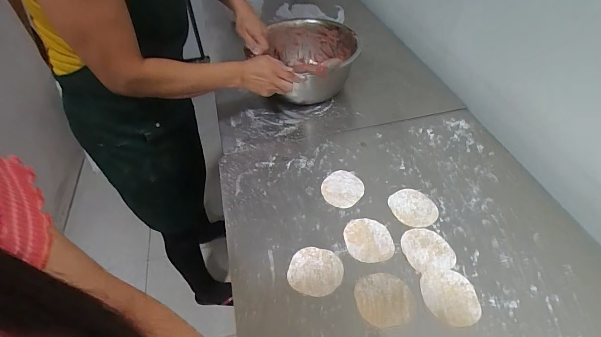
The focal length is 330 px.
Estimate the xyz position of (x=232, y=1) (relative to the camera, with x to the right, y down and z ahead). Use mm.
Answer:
(-163, -403, 789)

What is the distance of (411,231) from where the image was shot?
0.575 m

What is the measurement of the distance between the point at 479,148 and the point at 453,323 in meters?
0.386

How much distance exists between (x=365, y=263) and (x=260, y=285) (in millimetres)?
176

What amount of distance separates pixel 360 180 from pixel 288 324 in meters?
0.305

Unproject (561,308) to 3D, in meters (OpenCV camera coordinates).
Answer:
(0.386, 0.208, 0.484)

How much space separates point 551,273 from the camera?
20.57 inches

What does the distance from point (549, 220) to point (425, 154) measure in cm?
24.6

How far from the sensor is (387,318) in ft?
1.567

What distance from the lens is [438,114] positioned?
0.780 m

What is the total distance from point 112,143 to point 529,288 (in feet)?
2.666

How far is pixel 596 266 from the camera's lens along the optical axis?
524 millimetres

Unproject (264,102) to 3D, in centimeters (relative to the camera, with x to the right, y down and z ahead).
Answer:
(-9.1, -16.9, 83.8)

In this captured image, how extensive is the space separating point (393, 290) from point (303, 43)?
2.304 ft

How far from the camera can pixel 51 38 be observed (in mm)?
607

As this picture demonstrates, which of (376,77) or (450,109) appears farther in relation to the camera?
(376,77)

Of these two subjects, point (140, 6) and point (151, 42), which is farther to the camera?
point (151, 42)

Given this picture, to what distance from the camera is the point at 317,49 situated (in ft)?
3.086

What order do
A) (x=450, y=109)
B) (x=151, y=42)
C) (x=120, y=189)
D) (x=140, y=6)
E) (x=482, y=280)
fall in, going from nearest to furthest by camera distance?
(x=482, y=280)
(x=140, y=6)
(x=151, y=42)
(x=450, y=109)
(x=120, y=189)

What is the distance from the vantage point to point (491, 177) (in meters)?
0.649

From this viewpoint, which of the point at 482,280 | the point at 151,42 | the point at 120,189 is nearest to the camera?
the point at 482,280

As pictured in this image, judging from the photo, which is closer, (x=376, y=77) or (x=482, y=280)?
(x=482, y=280)

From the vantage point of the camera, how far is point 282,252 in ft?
1.828
